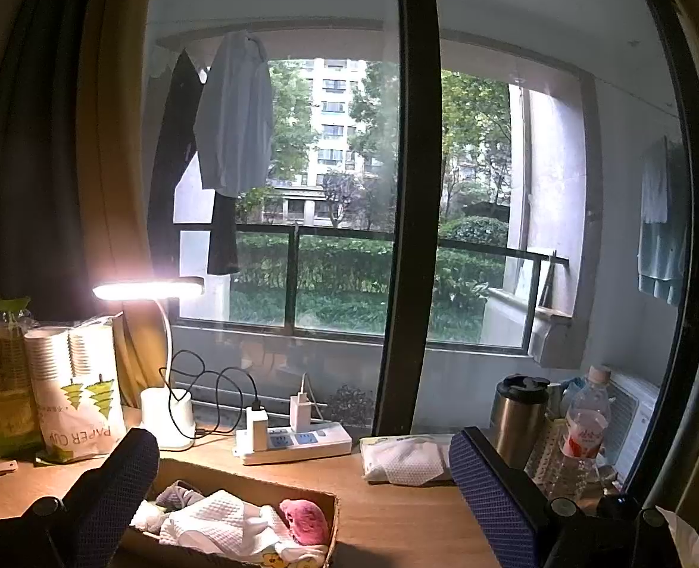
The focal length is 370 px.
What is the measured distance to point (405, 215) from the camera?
0.640 meters

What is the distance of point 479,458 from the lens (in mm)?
85

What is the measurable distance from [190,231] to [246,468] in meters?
0.471

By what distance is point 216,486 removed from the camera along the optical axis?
38.0 cm

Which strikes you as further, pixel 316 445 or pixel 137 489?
pixel 316 445

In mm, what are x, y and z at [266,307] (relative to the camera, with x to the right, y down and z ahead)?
(-165, 46, 719)

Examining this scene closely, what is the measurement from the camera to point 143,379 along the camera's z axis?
59.2 cm

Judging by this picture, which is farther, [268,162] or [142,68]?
[268,162]

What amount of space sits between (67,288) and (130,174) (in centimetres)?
22.9

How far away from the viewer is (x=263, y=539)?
0.974ft

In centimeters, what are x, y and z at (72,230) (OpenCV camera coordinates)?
(-46.5, -10.6, 49.3)

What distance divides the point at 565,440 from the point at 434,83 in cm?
63.0

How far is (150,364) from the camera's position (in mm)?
573

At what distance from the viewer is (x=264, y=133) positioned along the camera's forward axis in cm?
67.1

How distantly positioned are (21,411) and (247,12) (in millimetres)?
899

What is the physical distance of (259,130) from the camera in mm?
669

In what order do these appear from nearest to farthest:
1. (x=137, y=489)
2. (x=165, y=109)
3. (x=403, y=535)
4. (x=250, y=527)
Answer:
(x=137, y=489), (x=250, y=527), (x=403, y=535), (x=165, y=109)

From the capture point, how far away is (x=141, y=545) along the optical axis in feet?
0.863

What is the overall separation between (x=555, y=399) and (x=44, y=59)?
108.3 centimetres

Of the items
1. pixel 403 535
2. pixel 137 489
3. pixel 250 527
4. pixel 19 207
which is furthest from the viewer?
pixel 19 207

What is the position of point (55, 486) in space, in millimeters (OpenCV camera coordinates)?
(-406, 277, 329)

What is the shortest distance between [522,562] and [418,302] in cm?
61.0

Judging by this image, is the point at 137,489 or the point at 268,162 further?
the point at 268,162
